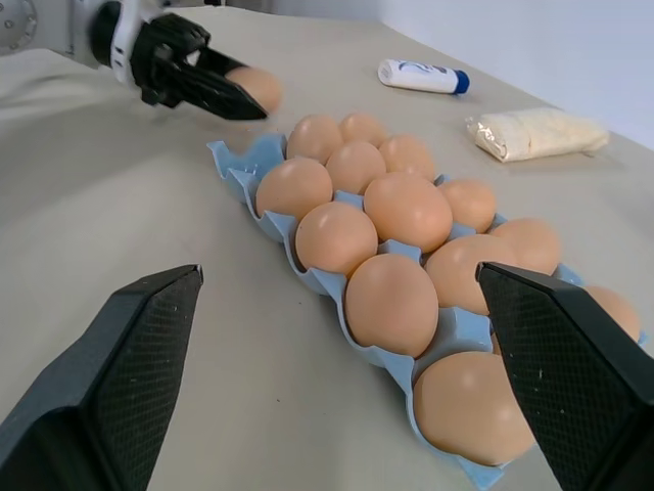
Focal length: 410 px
the smooth tan oval egg near (x=407, y=209) width across:
2.0 in.
the smooth tan oval egg near (x=407, y=209) depth estimate:
8.6 in.
